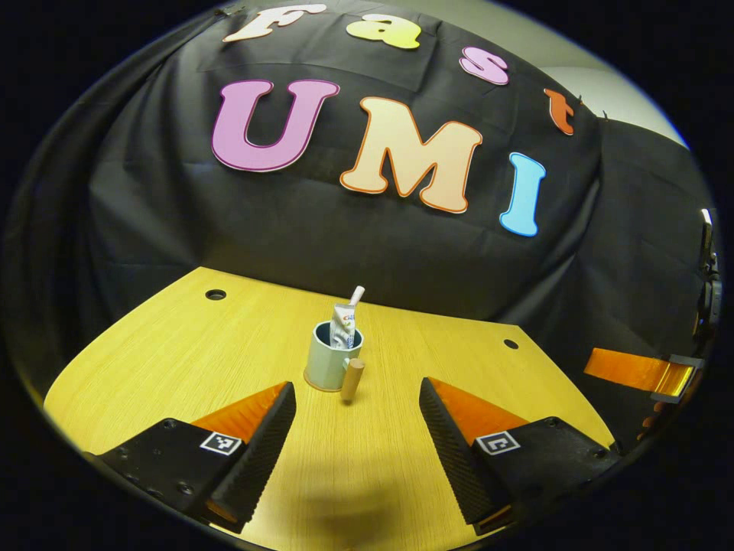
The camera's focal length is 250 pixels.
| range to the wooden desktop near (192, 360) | 303 millimeters |
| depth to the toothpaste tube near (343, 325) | 328 millimeters |
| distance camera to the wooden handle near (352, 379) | 308 millimeters |
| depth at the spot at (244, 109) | 417 millimeters |
